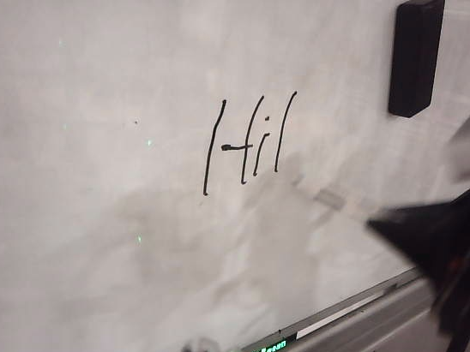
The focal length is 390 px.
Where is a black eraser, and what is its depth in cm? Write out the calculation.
Location: (416, 55)
Edge pixels: (392, 54), (437, 60)
Apparent size = √((437 - 392)² + (60 - 54)²) = 45 px
True size ≈ 5.0 cm
Distance = focal length · true size / apparent size = 390 · 5.0 / 45 = 43.3 cm
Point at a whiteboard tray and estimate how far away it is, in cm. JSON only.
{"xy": [361, 331], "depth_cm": 61.4}
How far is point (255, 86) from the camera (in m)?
0.335
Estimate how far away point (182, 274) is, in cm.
37.5
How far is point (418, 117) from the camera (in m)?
0.523
